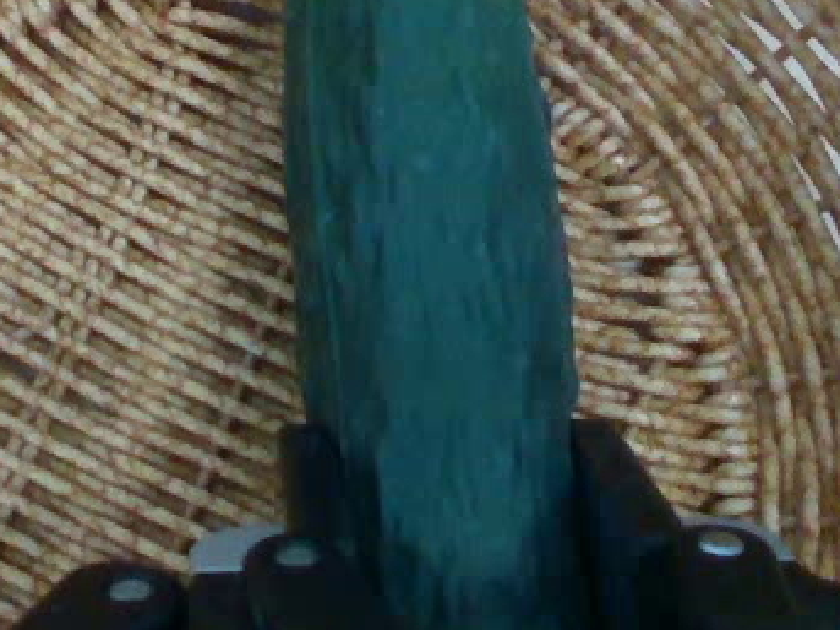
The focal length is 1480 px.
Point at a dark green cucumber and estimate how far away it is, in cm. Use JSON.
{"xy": [437, 280], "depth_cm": 18.1}
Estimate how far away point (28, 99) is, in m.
0.25
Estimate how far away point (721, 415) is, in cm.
22.8
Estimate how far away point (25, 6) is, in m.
0.25
